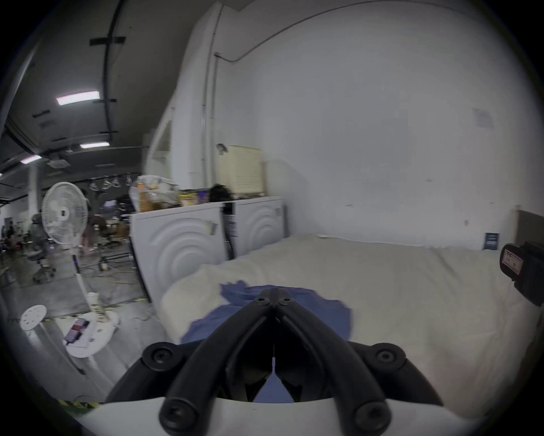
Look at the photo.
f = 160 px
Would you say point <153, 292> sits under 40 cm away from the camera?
No.

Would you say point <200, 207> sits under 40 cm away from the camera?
No.

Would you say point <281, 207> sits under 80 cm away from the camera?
No.

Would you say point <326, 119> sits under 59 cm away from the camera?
No.

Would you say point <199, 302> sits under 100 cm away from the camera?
Yes.

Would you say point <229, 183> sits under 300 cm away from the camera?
Yes.

